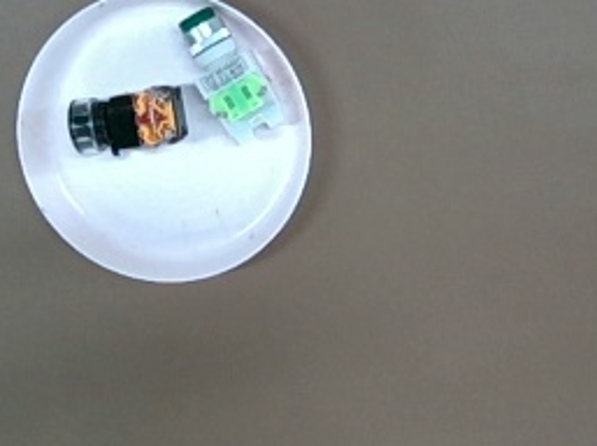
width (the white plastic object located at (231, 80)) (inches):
1.5
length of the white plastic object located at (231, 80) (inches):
3.1
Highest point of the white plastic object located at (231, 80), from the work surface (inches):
1.2
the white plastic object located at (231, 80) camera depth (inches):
21.3
